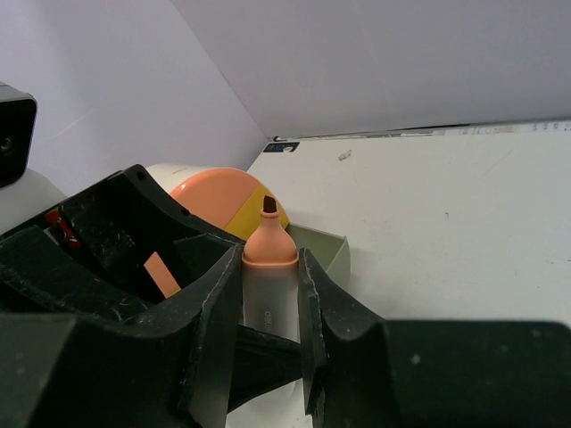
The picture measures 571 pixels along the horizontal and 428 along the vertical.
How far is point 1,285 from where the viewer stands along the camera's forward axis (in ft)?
0.366

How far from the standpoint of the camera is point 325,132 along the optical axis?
0.811 meters

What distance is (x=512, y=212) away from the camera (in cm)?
44.3

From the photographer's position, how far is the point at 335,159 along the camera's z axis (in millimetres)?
714

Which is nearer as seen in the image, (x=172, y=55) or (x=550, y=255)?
(x=550, y=255)

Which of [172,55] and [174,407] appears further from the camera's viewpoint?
[172,55]

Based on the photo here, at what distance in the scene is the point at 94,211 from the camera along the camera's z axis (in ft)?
0.566

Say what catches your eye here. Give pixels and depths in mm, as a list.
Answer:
- open drawer (335, 254): 459 mm

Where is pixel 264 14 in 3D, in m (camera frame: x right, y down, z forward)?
(-0.039, -0.379, 0.642)

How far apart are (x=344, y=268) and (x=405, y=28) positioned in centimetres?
38.3

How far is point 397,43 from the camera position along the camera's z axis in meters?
0.559

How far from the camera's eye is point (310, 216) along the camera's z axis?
0.636 meters

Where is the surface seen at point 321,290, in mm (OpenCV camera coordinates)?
(10, 20, 98)

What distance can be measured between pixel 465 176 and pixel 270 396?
41.7 centimetres

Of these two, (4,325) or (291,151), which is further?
(291,151)

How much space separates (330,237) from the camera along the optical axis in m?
0.456

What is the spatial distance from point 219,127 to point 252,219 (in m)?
0.454

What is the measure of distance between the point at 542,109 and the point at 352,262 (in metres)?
0.367
